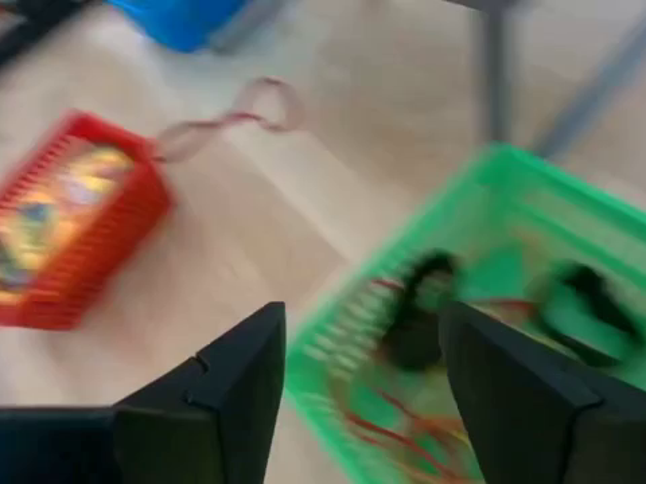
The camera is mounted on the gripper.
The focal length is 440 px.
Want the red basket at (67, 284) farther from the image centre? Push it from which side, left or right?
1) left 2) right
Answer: 2
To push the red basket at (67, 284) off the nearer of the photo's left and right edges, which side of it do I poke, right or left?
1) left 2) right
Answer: 2
